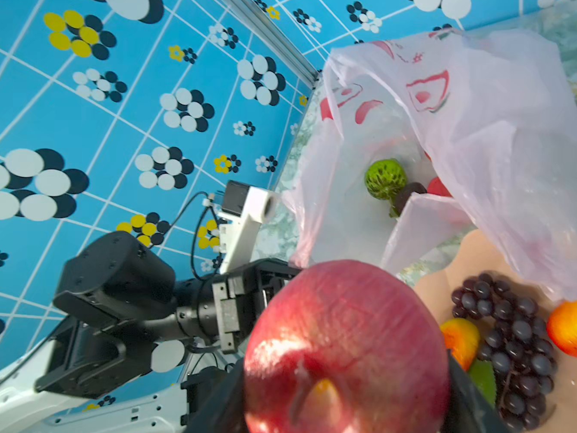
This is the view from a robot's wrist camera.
<question>Which is nearer to us in this shot, the surface at [452, 246] or the surface at [324, 297]?
Options: the surface at [452, 246] | the surface at [324, 297]</question>
<answer>the surface at [324, 297]</answer>
<question>Which of the surface at [18, 400] and the surface at [193, 176] is the camera farther from?
Options: the surface at [193, 176] | the surface at [18, 400]</question>
<answer>the surface at [193, 176]</answer>
<question>Give an estimate of the distance between the surface at [60, 344] and the surface at [18, 400].
Options: 5 cm | 3 cm</question>
<answer>5 cm</answer>
<question>Need the closer of the surface at [214, 143] and the surface at [60, 344] to the camera.
Options: the surface at [60, 344] | the surface at [214, 143]</question>
<answer>the surface at [60, 344]</answer>
<question>Has the surface at [173, 16] got more than 100 cm of space between it and the camera?
Options: No | Yes</question>
<answer>No</answer>
